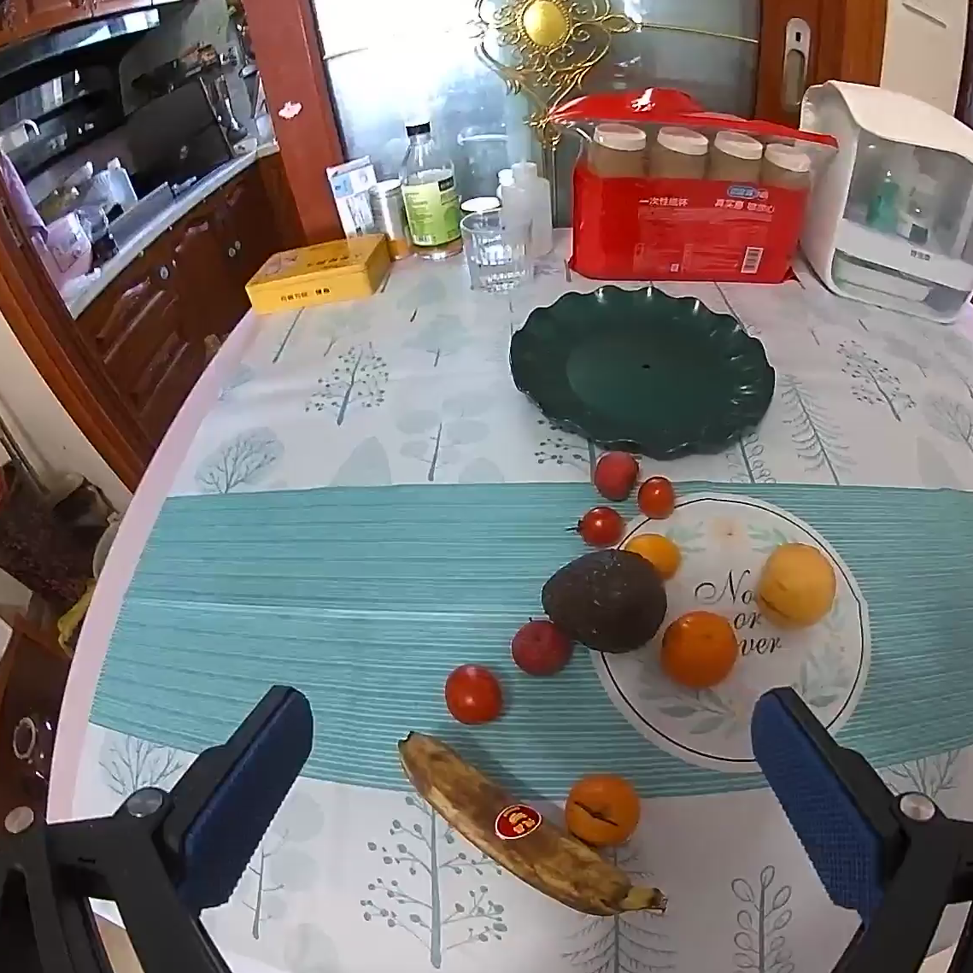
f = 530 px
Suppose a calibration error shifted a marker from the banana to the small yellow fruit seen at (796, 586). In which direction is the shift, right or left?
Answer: Right
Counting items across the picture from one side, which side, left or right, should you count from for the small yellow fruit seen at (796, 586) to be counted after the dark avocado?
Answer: Left
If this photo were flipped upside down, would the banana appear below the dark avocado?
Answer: No
